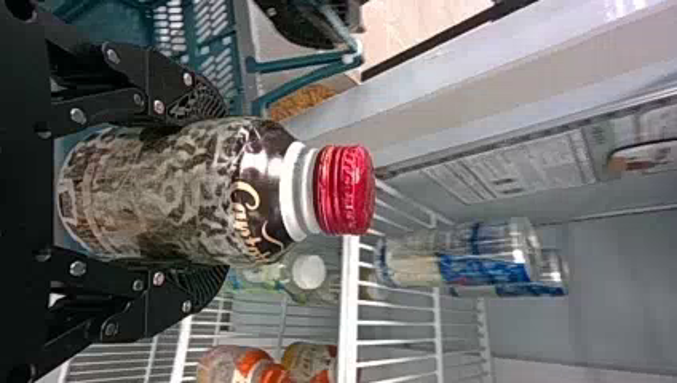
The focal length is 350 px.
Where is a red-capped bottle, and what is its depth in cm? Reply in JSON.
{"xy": [214, 192], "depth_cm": 12.3}
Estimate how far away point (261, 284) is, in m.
0.433
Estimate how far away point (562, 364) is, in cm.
46.1
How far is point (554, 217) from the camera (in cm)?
47.9
